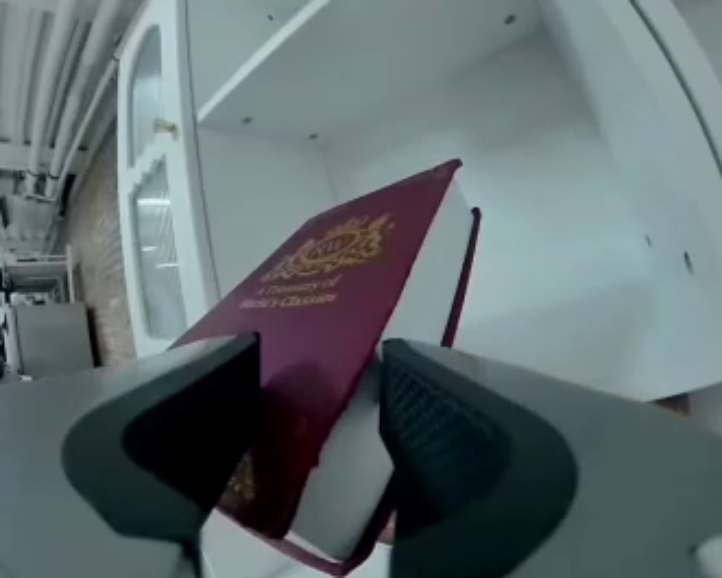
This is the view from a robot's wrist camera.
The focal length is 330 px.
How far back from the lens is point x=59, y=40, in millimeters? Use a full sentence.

From the viewpoint of this photo, point x=59, y=40 is 776 millimeters away.

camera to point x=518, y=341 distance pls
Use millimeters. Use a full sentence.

Looking through the camera, point x=518, y=341 is about 405 millimeters away.

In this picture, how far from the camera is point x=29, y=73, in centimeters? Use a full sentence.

From where the picture was taken, point x=29, y=73 is about 120 centimeters away.

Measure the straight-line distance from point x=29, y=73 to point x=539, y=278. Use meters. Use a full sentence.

Taking depth into account, point x=29, y=73 and point x=539, y=278 are 2.82 meters apart.

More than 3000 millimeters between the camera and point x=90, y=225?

Nope

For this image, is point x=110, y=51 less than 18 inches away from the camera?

Nope

